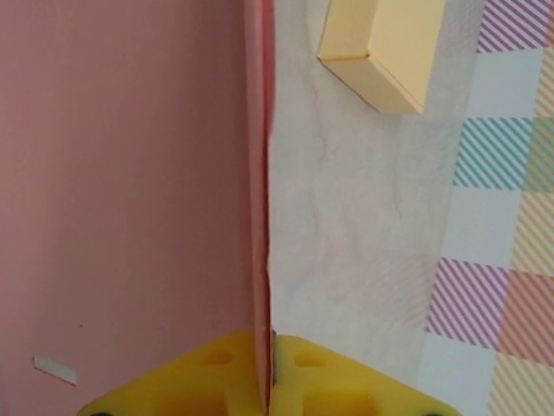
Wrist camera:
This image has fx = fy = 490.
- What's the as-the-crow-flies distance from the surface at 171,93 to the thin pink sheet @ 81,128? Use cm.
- 2.7 centimetres.
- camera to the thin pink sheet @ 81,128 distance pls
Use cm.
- 10.8 centimetres.
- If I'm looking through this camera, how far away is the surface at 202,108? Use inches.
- 3.7 inches.
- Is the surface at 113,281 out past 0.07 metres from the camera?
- Yes.
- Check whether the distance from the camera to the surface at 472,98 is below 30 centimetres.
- No.
